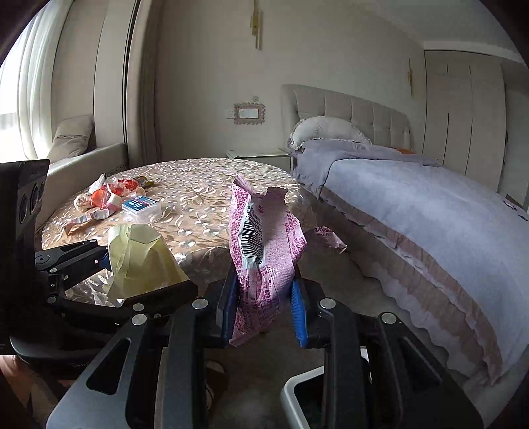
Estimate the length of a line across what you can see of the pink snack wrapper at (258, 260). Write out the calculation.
True size ≈ 3.4 cm
Opposite edges: (232, 260), (298, 260)
Size in pixels = 298 − 232 = 66 px
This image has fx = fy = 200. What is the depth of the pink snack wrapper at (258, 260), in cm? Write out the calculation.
Depth = focal length × true size ÷ size in pixels = 200 × 3.4 ÷ 66 = 10.3 cm
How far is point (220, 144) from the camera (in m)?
1.663
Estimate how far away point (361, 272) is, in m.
0.972
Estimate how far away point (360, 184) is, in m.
0.922
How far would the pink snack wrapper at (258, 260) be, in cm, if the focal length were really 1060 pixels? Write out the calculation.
Depth = focal length × true size ÷ size in pixels = 1060 × 3.4 ÷ 66 = 54.6 cm
